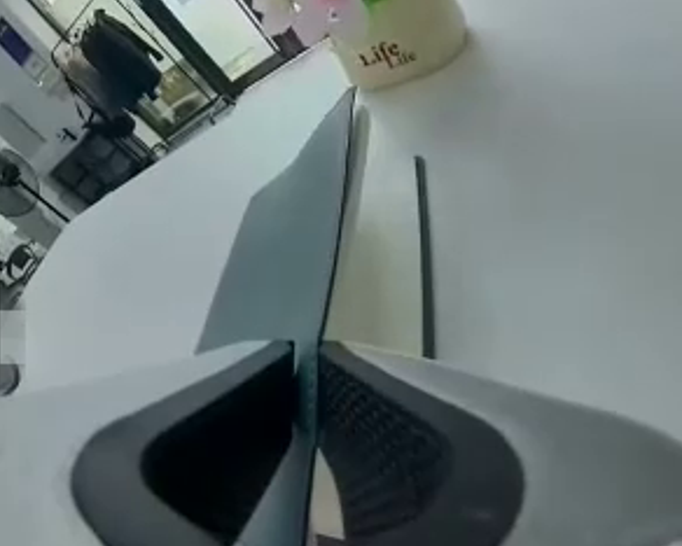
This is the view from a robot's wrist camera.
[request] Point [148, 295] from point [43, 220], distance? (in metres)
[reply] 4.45 meters
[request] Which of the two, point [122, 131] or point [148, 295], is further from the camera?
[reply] Point [122, 131]
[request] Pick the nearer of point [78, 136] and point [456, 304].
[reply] Point [456, 304]
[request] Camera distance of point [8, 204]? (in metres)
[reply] 2.59 meters
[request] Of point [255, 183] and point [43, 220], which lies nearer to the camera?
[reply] Point [255, 183]
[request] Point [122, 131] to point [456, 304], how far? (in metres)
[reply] 3.53 meters
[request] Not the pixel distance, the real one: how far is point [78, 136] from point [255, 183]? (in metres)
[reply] 3.78 meters
